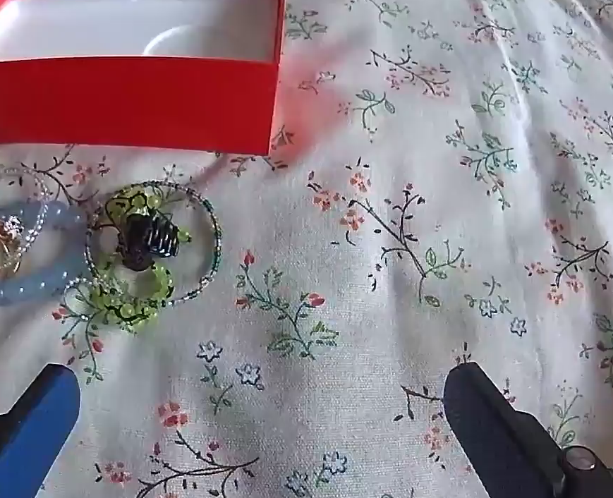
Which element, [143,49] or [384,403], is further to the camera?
[143,49]

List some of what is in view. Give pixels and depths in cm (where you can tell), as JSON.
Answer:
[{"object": "open red box", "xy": [111, 105], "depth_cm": 17.4}, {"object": "pale blue bead bracelet", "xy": [19, 294]}]

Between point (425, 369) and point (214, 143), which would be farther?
point (214, 143)

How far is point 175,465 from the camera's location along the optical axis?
0.141 meters

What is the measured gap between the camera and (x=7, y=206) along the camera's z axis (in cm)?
17.7

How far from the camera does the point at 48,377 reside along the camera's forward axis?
8.9cm

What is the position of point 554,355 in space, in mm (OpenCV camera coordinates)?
(118, 50, 176)

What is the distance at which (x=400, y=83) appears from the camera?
0.241 metres

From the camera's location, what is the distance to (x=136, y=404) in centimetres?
15.0

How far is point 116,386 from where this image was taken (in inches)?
5.95

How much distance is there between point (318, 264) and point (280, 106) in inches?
3.71

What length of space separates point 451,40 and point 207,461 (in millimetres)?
298

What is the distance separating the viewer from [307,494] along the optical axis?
140 mm

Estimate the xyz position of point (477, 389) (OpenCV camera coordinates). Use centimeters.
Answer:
(4.1, 3.3, 9.3)

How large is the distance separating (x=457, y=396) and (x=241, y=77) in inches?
5.50

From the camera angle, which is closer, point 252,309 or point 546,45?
point 252,309

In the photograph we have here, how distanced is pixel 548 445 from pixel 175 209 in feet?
0.562

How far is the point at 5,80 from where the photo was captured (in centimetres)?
15.3
